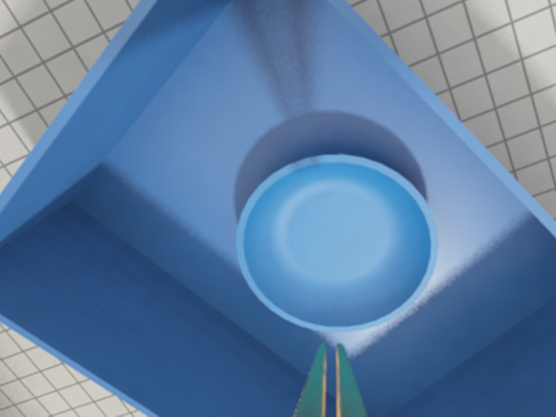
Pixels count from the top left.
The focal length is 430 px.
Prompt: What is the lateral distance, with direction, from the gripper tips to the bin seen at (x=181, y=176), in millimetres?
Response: 66 mm to the left.

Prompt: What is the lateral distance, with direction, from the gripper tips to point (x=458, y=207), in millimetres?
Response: 56 mm to the right.

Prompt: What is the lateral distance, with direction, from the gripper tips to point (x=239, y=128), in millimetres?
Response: 38 mm to the left.

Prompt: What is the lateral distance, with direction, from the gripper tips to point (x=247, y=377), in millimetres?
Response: 39 mm to the left.

